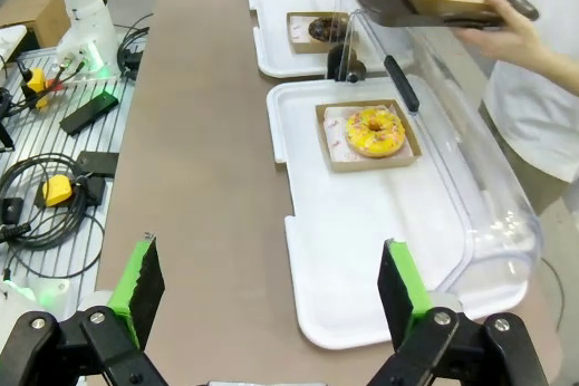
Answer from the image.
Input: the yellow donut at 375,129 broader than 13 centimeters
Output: nope
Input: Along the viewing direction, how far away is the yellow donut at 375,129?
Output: The yellow donut at 375,129 appears at a camera distance of 616 millimeters.
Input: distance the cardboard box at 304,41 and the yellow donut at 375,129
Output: Between the cardboard box at 304,41 and the yellow donut at 375,129, the distance is 282 millimeters.
